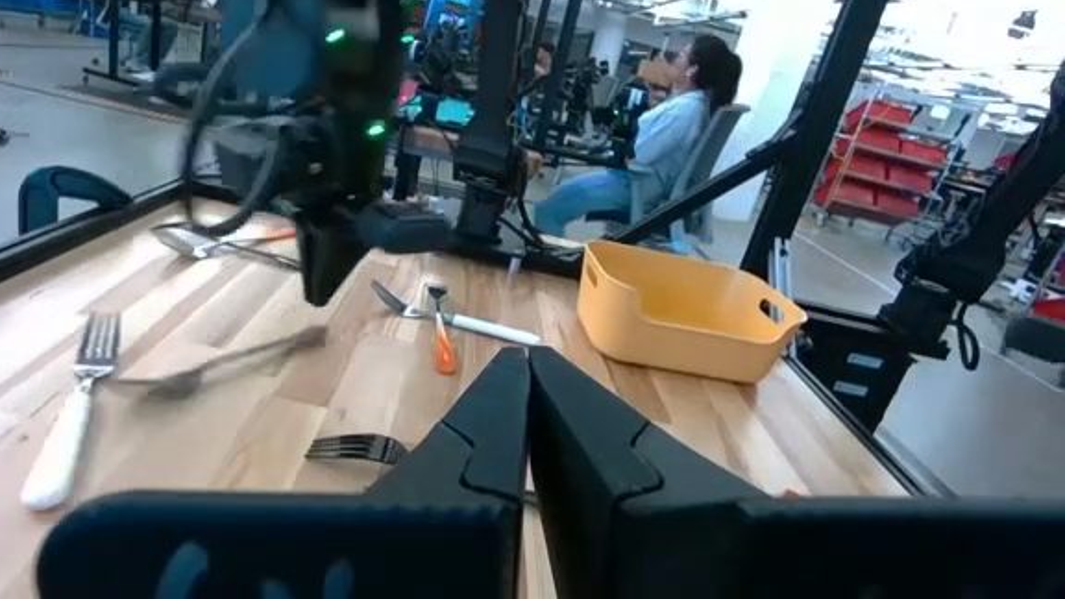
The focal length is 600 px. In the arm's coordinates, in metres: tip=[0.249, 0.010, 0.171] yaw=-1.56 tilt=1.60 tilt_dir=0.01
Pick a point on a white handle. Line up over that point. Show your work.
White handle: pixel (48, 487)
Spot straight below the gripper: below the picture
Error right in the picture ≈ -0.187 m
Error up in the picture ≈ 0.144 m
Picture right, in the arm's axes = (cos(yaw), sin(yaw)) = (cos(-1.56), sin(-1.56)) = (0.011, -1.000)
Picture up, in the arm's axes = (-sin(yaw), cos(yaw)) = (1.000, 0.011)
Move = error right · picture right + error up · picture up = -0.187 · (0.011, -1.000) + 0.144 · (1.000, 0.011) = (0.142, 0.189) m
Goal = tip + move = (0.249, 0.010) + (0.142, 0.189) = (0.391, 0.199) m
Distance to move = √(0.142² + 0.189²) = 0.236 m
Already lined up (within 0.02 m)? 0.236 ≥ 0.02, so no
